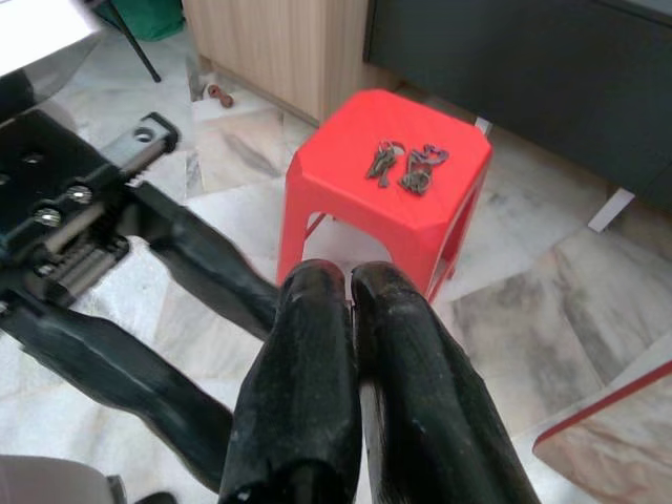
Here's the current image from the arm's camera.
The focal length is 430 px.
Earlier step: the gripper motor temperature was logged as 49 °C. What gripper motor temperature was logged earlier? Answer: The gripper motor temperature was logged as 49 °C.
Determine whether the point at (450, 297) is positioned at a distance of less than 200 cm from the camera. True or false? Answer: True
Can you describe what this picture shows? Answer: Black gripper fingers reach toward a red plastic stool with two bunches of keys on it, standing on a marble-patterned floor near some furniture.
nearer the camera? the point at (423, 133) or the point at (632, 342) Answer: The point at (423, 133)
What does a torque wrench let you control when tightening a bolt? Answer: How much torque is applied
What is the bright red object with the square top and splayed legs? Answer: A plastic stool
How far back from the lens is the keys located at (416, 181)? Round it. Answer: 63 cm
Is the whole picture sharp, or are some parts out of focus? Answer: Some parts are blurry, especially at the left
